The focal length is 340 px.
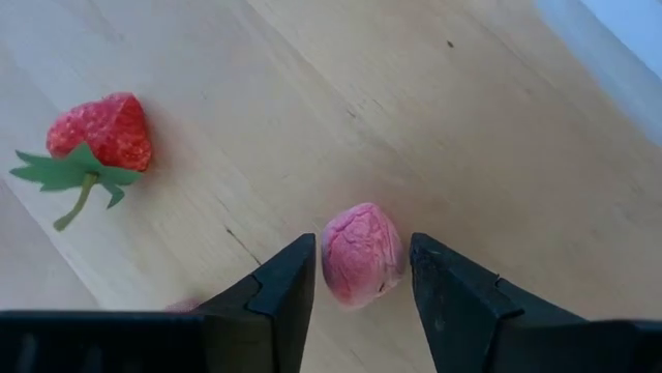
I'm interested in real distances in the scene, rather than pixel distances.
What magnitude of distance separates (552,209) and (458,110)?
42mm

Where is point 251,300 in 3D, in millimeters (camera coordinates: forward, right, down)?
(65, -16, 21)

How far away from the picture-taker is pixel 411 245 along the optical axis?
0.105 m

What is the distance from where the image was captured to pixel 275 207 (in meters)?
0.125

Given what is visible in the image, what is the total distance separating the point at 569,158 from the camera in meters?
0.100

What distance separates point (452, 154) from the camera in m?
0.108

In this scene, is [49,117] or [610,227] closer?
[610,227]

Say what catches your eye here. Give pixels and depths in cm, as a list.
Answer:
- red strawberry (103,131): 11.5 cm

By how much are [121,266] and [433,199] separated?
0.134 meters

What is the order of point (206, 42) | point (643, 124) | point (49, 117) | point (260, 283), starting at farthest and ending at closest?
1. point (49, 117)
2. point (206, 42)
3. point (643, 124)
4. point (260, 283)

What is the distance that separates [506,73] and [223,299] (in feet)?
0.335

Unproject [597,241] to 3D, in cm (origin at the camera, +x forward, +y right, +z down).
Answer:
(9.9, 7.8, 1.5)

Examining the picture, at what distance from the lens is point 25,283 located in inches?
6.33

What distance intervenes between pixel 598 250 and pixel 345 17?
0.358 ft

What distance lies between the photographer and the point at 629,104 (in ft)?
0.313

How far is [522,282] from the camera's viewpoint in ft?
0.343

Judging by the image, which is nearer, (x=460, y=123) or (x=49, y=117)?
(x=460, y=123)

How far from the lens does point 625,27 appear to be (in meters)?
0.095
